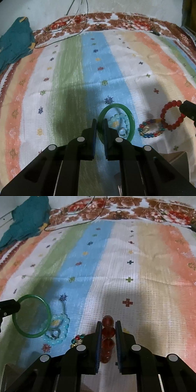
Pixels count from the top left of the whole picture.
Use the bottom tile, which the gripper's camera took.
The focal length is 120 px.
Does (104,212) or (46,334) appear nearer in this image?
(46,334)

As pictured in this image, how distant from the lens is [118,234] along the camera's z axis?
40.7 centimetres

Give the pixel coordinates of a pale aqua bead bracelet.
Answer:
(64, 325)

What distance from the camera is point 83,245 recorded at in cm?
38.9

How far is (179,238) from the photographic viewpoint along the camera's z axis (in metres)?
0.352

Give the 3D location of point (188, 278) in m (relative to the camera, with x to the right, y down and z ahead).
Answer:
(0.222, -0.040, 0.231)

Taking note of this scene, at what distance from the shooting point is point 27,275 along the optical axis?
34.6cm

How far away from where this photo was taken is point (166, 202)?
51.7 cm

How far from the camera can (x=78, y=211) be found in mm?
661

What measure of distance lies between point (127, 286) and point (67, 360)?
0.683 ft

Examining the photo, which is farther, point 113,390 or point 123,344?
point 113,390

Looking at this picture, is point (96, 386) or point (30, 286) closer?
point (96, 386)

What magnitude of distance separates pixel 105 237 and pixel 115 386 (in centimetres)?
43.4

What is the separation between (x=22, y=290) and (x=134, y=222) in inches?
21.19

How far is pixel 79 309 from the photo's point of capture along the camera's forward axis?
0.782 feet

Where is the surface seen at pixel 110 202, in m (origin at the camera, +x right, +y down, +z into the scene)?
(0.065, -0.625, 0.635)

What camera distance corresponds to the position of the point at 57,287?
0.953 ft

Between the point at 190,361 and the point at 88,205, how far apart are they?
0.954 metres
